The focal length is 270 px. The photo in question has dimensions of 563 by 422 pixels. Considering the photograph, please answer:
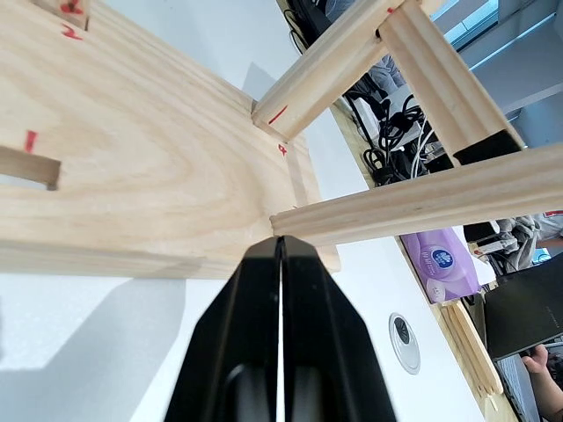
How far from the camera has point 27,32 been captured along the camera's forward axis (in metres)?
0.104

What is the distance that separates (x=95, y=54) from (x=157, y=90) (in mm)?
29

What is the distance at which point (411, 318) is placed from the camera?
308mm

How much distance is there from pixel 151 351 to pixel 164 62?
155 millimetres

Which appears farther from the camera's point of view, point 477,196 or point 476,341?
point 476,341

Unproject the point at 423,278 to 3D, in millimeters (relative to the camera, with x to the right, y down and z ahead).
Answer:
(215, 78, 403)

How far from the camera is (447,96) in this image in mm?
137

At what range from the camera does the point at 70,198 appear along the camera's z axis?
9.2cm

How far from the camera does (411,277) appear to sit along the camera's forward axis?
36.1 cm

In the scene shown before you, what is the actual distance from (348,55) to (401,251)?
30.8 centimetres

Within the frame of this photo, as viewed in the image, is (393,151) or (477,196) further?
(393,151)

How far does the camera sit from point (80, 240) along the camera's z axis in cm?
8.9

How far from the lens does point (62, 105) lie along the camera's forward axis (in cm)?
10.3

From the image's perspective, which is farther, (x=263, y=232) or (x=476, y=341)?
(x=476, y=341)

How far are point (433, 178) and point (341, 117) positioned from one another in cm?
41.6

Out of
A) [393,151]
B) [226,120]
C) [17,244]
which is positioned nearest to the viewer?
[17,244]

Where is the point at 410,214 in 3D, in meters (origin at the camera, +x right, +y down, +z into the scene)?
(0.061, -0.006, 0.127)

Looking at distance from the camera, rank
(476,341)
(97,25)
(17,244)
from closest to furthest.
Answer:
(17,244)
(97,25)
(476,341)

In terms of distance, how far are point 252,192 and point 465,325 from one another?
413 mm

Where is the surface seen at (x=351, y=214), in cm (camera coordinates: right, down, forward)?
(3.7, -0.6, 14.0)

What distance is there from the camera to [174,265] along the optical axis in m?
0.120

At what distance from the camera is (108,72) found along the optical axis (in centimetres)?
12.6

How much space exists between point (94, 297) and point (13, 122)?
6.8cm
